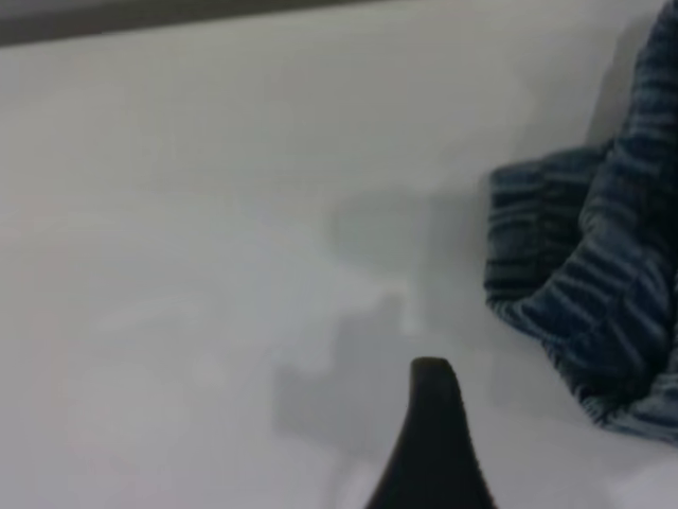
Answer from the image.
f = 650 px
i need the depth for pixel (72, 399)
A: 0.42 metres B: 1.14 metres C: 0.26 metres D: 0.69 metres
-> C
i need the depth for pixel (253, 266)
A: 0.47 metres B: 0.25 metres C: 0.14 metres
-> B
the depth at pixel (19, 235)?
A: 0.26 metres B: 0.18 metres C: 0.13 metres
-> A
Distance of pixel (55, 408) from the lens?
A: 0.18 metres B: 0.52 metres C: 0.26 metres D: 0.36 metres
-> C
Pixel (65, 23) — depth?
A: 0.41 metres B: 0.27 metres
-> B
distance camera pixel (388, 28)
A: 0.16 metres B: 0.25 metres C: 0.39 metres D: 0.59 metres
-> B
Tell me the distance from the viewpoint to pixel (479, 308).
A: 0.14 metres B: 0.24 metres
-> B
